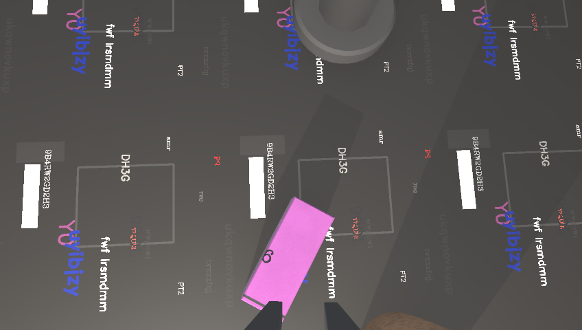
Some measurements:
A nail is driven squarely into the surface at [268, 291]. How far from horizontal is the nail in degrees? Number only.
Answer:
90
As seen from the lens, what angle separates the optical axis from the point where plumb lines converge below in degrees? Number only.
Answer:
8
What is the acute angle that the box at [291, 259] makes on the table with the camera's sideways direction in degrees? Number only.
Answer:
62
